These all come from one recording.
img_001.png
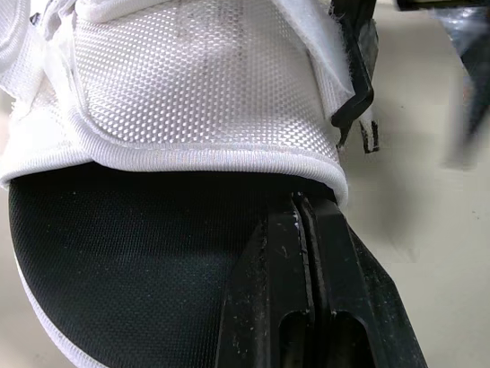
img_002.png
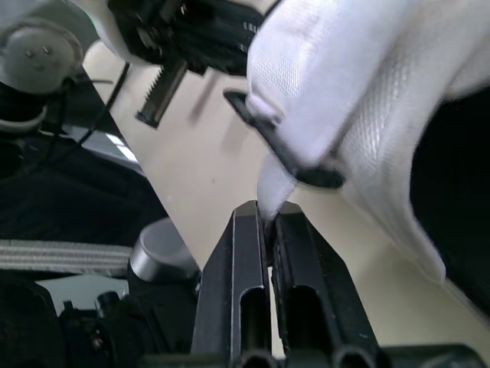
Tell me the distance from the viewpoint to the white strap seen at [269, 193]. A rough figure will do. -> 0.08 m.
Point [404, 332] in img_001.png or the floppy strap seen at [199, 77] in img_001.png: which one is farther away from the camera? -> The floppy strap seen at [199, 77] in img_001.png.
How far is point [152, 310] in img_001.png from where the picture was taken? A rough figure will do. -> 0.09 m.
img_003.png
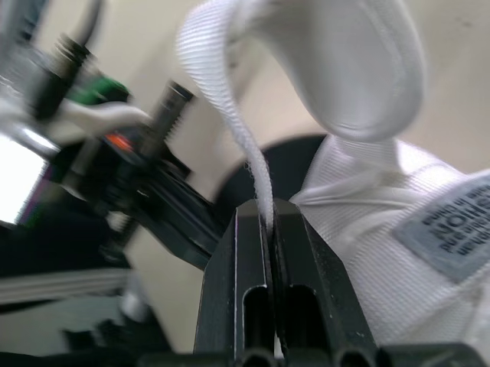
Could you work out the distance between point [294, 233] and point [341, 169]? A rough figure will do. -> 0.08 m.
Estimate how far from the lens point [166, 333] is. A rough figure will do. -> 0.22 m.
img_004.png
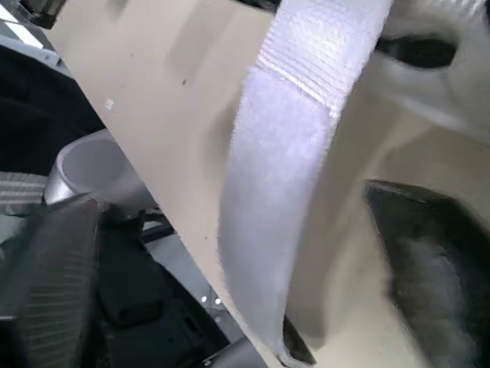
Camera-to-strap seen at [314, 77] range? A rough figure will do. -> 0.07 m.
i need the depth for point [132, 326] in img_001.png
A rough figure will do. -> 0.08 m.
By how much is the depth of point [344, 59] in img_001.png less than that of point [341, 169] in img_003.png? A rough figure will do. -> 0.04 m.
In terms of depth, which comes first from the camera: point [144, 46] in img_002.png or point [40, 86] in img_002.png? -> Point [144, 46] in img_002.png.
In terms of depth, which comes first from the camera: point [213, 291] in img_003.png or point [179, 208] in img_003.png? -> Point [213, 291] in img_003.png.
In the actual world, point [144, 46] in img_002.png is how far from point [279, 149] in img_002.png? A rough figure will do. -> 0.13 m.
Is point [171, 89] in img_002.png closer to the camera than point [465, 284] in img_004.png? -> No.
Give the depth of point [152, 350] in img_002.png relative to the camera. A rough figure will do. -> 0.27 m.
